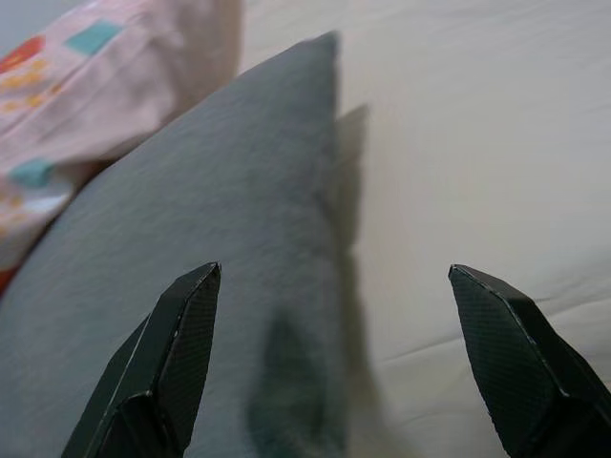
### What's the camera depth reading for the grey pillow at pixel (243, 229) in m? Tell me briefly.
0.175 m or so.

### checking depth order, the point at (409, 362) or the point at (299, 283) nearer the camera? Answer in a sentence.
Pretty sure it's the point at (299, 283).

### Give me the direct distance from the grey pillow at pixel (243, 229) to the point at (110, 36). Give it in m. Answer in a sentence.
The distance is about 0.224 m.

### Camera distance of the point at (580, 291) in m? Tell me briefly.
About 0.198 m from the camera.

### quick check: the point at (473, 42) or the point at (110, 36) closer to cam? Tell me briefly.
Looks like the point at (110, 36).

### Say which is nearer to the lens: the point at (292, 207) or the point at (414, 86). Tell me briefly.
The point at (292, 207), I think.

